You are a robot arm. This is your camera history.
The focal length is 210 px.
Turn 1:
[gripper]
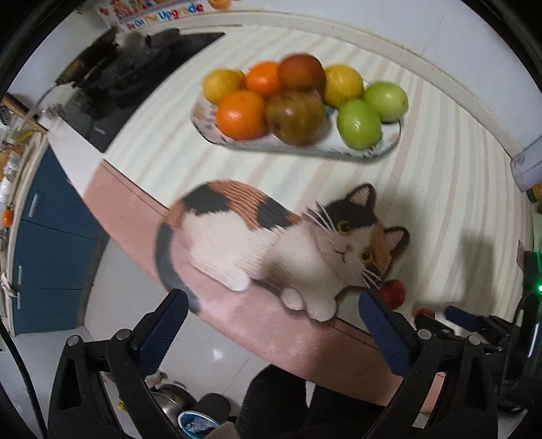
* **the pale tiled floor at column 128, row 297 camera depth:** 1022 millimetres.
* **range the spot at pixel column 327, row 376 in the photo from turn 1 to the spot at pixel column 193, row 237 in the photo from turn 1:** 226 millimetres.
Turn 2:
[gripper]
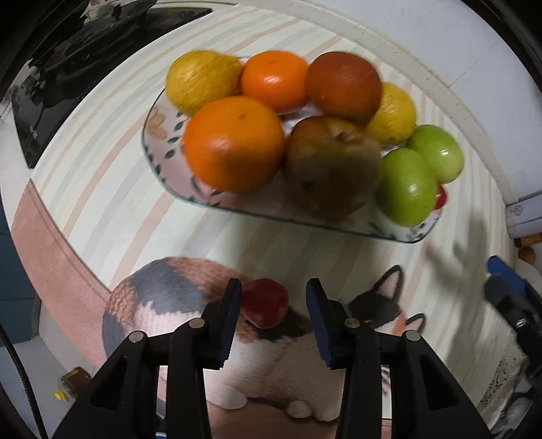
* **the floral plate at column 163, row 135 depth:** 131 millimetres.
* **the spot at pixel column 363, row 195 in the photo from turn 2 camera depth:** 104 millimetres.
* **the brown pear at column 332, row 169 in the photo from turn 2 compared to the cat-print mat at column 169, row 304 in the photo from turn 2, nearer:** The brown pear.
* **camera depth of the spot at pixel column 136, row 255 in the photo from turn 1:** 235 millimetres.
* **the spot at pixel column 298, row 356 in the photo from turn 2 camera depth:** 138 millimetres.
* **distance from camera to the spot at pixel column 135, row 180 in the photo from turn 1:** 258 millimetres.
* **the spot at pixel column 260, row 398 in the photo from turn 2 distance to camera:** 127 millimetres.
